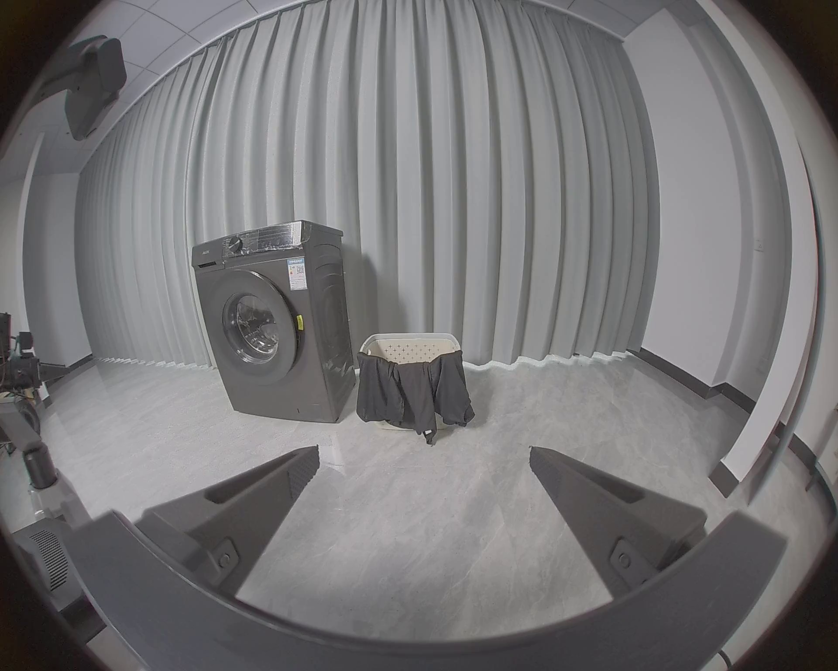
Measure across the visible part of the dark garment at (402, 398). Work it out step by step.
True span ≈ 40.9 cm
Edge pixels: (358, 399), (468, 397)
Span in pixels = √((468 − 358)² + (399 − 397)²) = 110 px
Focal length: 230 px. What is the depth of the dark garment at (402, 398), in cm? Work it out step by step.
Depth = focal length × true span ÷ span in pixels = 230 × 40.9 ÷ 110 = 85.5 cm
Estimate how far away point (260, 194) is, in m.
1.098
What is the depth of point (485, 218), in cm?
116.6
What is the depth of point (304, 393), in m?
0.898
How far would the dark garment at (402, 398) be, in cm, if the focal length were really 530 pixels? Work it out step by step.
Depth = focal length × true span ÷ span in pixels = 530 × 40.9 ÷ 110 = 197.1 cm
